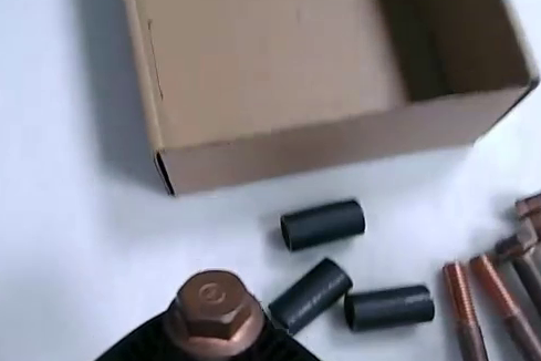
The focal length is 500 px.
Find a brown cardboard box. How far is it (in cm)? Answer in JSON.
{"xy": [269, 80], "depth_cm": 25.1}
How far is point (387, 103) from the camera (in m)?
0.25
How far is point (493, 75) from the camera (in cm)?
21.2
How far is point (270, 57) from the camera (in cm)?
25.5
